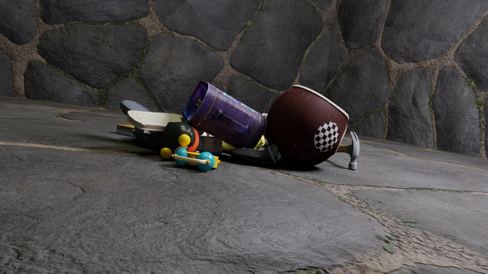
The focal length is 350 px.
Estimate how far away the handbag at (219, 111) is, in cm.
99.3
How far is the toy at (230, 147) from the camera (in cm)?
119.8
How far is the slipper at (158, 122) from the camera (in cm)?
98.7
